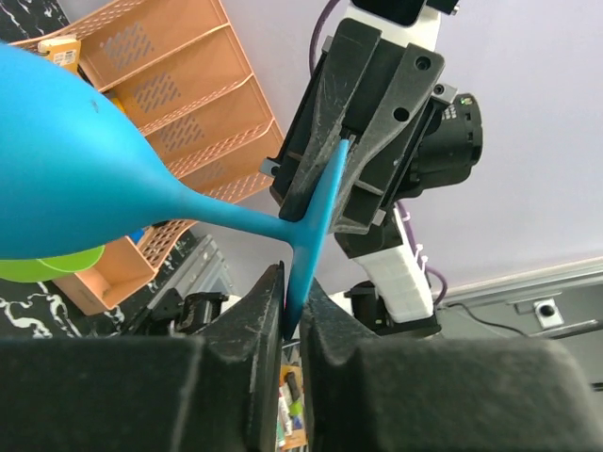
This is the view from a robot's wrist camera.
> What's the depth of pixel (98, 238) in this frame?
Approximately 12.6 cm.
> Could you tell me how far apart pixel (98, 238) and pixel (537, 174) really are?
Approximately 72.2 cm.
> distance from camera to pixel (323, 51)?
Approximately 18.9 cm.
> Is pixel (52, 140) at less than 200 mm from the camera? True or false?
True.
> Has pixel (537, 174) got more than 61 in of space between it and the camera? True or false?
False.
